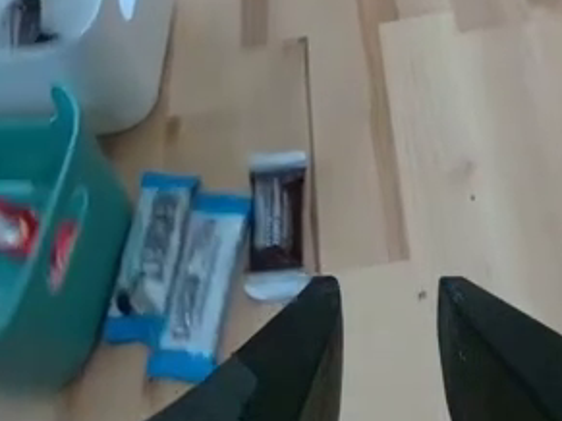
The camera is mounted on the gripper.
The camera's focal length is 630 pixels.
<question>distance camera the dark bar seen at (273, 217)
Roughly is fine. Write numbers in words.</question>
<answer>Thirty-one centimetres.</answer>
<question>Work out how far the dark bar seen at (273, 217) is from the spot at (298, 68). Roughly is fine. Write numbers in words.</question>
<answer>Ten centimetres.</answer>
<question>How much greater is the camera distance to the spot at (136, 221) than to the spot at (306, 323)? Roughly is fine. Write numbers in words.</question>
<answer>Twenty-four centimetres.</answer>
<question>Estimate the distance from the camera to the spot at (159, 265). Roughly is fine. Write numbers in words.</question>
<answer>Thirty-one centimetres.</answer>
